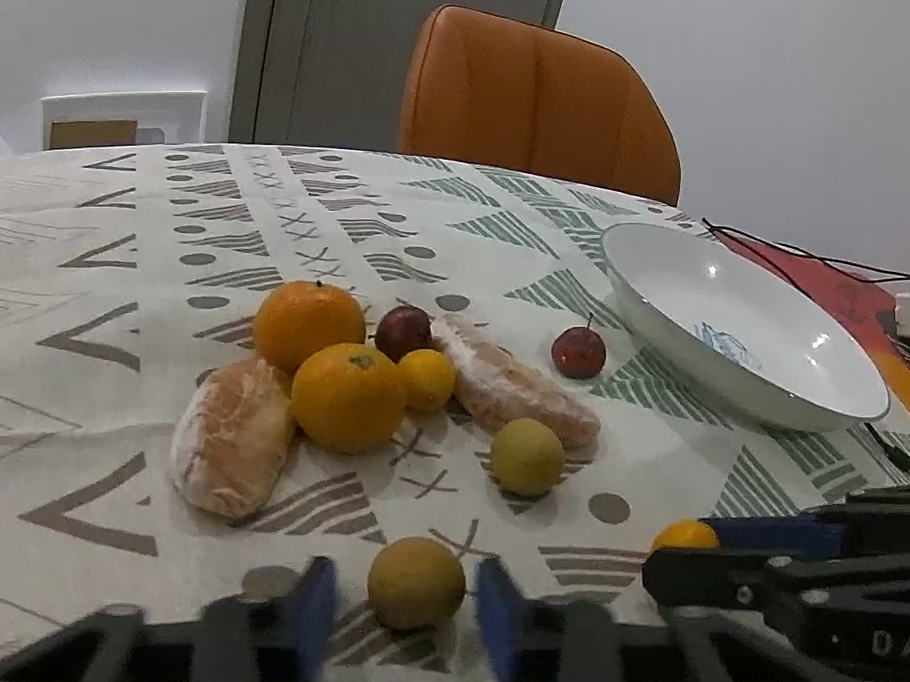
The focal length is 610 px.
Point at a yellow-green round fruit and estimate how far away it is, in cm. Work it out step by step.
Position in the image: (417, 582)
Endpoints: (410, 537), (421, 629)
Apparent size = sqrt((421 - 410)^2 + (629 - 537)^2) = 93 px
Actual size ≈ 2.5 cm
Depth = focal length * actual size / apparent size = 610 * 2.5 / 93 = 16.4 cm
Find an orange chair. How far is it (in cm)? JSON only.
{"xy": [541, 101], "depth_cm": 77.0}
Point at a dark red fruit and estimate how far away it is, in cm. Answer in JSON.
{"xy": [403, 333], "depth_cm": 24.3}
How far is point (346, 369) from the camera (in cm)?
19.9
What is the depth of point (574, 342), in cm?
27.7
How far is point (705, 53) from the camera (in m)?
1.037
